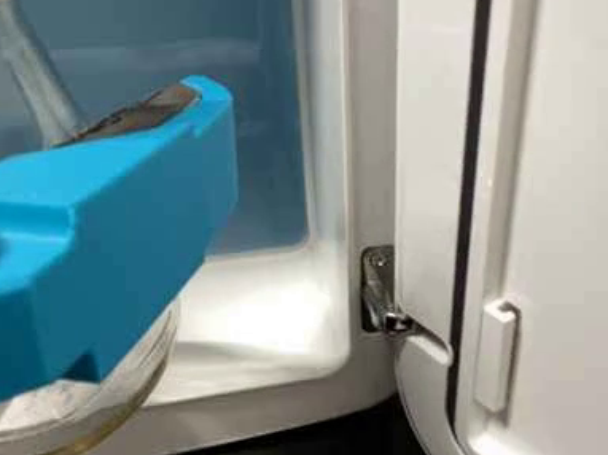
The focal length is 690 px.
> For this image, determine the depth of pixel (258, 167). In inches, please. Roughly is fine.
15
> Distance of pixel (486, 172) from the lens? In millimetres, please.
163
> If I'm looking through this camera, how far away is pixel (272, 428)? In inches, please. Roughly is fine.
10
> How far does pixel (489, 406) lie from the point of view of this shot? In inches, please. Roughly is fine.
8
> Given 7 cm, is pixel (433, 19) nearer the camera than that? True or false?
False
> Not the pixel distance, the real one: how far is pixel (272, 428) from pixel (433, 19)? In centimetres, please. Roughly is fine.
16
